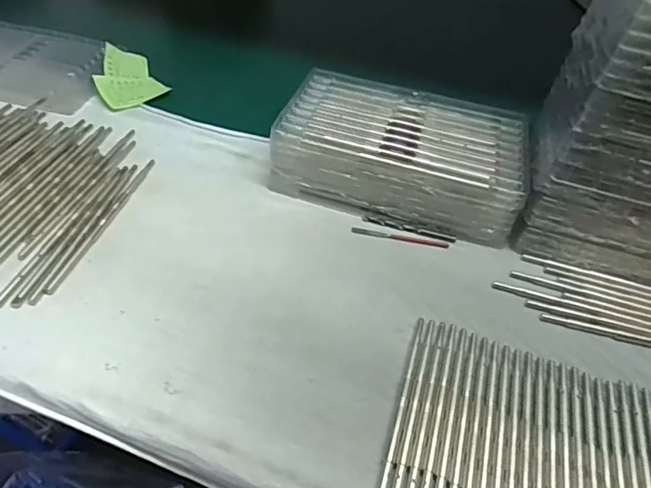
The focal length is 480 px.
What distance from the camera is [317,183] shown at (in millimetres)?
557

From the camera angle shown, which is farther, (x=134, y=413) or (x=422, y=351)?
(x=422, y=351)

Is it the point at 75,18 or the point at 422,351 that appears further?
the point at 75,18

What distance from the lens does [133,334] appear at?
42.4 centimetres

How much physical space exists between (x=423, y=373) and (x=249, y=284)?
0.185m

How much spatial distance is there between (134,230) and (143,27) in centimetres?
87.9

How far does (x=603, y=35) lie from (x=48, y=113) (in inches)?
25.01

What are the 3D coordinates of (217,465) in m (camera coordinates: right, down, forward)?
(-0.081, 0.166, 0.356)

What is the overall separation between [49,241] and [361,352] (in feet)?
1.099

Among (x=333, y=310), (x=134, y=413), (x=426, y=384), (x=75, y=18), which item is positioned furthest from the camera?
(x=75, y=18)

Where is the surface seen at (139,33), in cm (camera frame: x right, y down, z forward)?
(-45.5, -51.4, 115.4)

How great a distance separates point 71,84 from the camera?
26.24 inches

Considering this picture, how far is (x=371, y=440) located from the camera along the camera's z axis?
38.1 cm

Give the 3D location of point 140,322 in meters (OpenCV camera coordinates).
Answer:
(-0.169, 0.072, 0.434)

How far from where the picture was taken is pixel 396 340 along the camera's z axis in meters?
0.451

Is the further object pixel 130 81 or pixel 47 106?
pixel 130 81

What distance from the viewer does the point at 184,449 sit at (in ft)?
1.182

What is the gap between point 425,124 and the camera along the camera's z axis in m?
0.603

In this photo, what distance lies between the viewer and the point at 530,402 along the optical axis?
413 mm

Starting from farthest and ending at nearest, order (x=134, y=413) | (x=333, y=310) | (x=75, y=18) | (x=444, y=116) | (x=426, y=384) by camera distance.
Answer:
(x=75, y=18) > (x=444, y=116) > (x=333, y=310) > (x=426, y=384) > (x=134, y=413)

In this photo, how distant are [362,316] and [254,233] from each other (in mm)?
151

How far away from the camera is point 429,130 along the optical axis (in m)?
0.577

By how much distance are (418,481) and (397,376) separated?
3.38 inches
